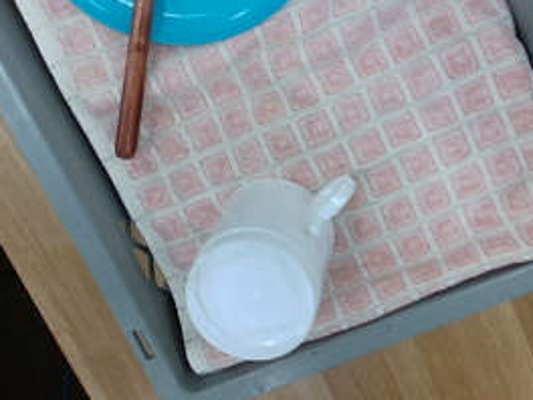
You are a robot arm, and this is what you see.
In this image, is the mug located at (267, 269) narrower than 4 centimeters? No
